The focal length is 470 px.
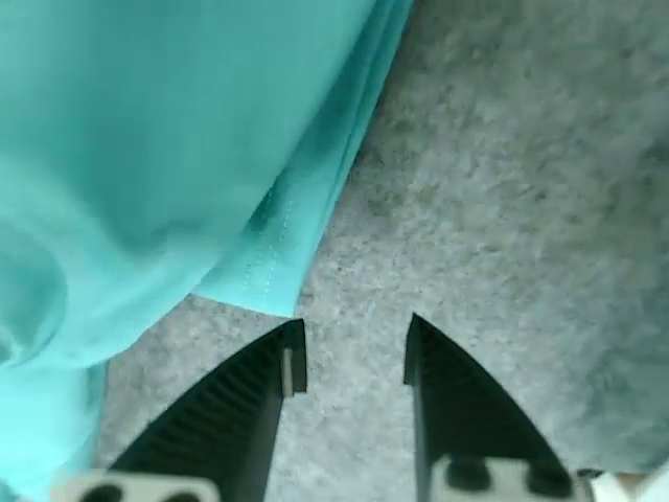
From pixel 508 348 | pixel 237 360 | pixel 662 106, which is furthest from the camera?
pixel 508 348

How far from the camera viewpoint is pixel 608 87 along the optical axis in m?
0.132

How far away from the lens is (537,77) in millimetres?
132

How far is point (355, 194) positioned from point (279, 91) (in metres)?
0.037

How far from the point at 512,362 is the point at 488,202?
0.060 meters

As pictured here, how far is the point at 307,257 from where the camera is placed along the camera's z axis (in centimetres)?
15.2

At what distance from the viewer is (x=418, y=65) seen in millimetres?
130

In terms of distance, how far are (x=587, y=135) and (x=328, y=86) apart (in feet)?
0.250

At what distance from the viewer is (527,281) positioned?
6.13 inches

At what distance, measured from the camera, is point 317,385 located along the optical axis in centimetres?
17.1

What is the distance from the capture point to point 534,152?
0.457 feet

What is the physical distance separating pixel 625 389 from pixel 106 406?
187mm

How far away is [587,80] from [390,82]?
55 mm

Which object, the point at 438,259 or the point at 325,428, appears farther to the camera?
the point at 325,428

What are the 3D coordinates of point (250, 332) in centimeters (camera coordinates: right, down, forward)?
(-2.8, 2.7, 16.3)

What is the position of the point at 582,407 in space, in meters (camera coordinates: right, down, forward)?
(0.090, 0.056, 0.171)

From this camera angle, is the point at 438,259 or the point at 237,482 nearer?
the point at 237,482

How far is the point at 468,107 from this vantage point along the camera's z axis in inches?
5.29

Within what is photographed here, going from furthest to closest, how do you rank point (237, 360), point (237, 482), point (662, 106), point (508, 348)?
point (508, 348) > point (662, 106) > point (237, 360) > point (237, 482)

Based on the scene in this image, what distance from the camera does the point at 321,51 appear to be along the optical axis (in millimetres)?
127

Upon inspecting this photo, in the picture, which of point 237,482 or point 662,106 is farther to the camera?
point 662,106

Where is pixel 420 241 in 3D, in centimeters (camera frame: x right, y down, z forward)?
(2.8, -0.4, 15.1)

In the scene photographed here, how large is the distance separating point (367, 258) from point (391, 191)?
2.3 centimetres
